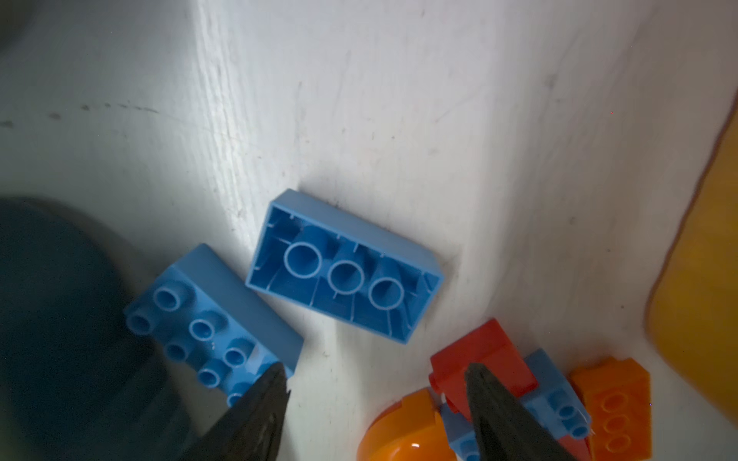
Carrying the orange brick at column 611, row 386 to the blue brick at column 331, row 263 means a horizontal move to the left in the frame.
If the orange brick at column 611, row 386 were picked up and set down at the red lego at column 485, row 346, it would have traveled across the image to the left.
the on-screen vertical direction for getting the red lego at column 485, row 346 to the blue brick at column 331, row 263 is up
